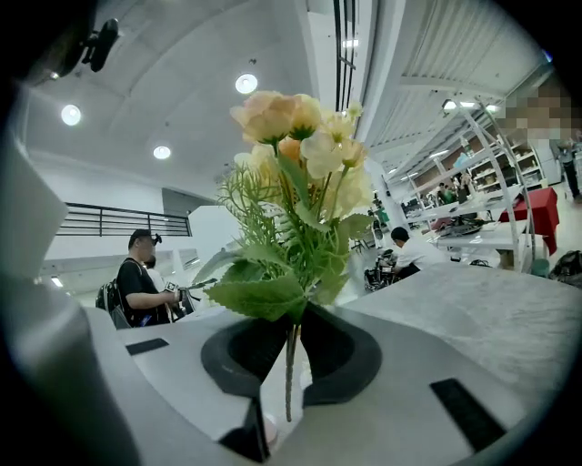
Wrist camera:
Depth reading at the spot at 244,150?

4.73 m

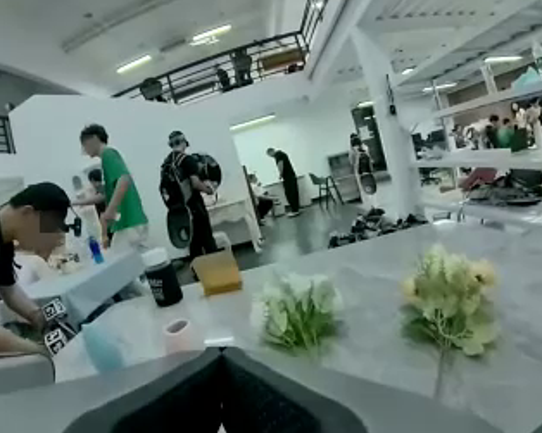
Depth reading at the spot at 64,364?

0.42 m

